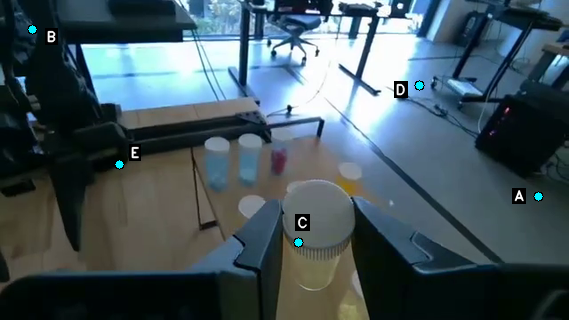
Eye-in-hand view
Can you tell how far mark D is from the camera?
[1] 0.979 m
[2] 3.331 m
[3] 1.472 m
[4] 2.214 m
2
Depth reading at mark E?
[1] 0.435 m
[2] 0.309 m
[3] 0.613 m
2
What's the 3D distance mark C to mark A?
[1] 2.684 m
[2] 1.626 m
1
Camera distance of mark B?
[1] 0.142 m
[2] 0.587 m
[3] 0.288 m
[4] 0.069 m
3
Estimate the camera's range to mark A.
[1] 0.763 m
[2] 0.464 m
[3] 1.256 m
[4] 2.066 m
4
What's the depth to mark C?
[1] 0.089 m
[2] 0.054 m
1
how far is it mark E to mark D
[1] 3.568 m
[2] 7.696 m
1
